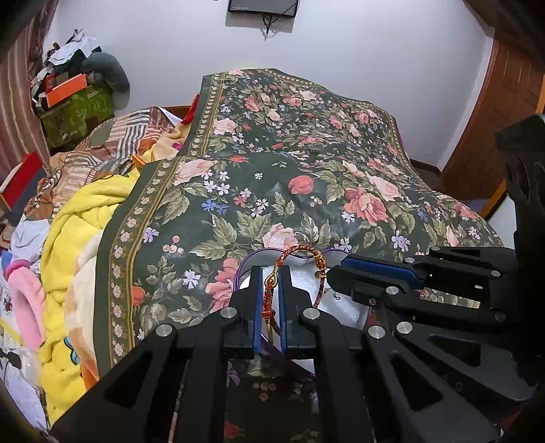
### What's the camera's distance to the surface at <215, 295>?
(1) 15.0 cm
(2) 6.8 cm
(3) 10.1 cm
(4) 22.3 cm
1

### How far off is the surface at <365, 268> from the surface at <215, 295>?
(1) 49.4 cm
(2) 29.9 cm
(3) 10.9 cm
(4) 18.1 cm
3

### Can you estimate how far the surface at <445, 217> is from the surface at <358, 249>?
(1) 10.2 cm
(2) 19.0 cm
2

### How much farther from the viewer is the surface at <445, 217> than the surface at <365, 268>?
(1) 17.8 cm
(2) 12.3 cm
2

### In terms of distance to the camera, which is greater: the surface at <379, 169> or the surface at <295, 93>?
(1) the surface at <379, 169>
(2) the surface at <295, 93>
2

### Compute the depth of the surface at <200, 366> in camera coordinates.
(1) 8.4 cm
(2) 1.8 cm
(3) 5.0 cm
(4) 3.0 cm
3

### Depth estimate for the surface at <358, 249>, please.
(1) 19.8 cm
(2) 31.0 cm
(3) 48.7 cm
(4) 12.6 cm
1

